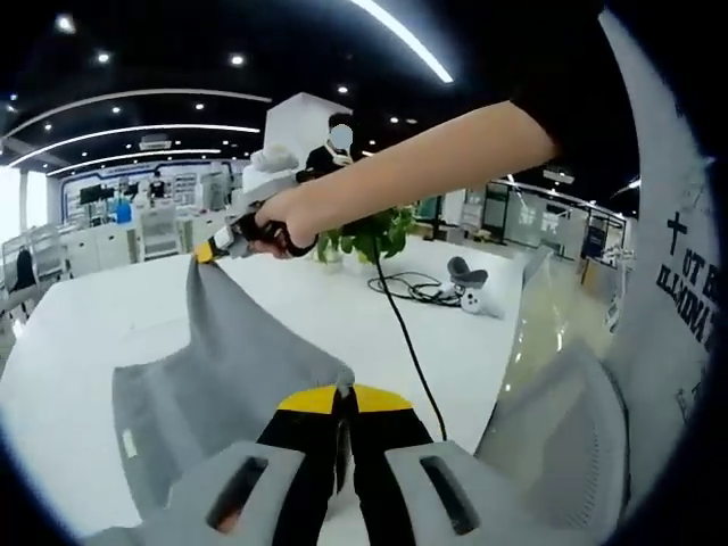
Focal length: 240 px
How much further away from here is pixel (160, 246) than pixel (234, 407)?
(A) 171.5 cm (B) 90.2 cm
Answer: A
Find the distance between pixel (341, 239) and the camera.
(A) 38.7 cm (B) 54.6 cm (C) 108.8 cm (D) 77.1 cm
Answer: D
what is distance of pixel (398, 327) to the camera
(A) 25.5 cm (B) 52.4 cm
Answer: B
Check: pixel (361, 239) nearer than 50 cm to camera?
(A) No (B) Yes
Answer: A
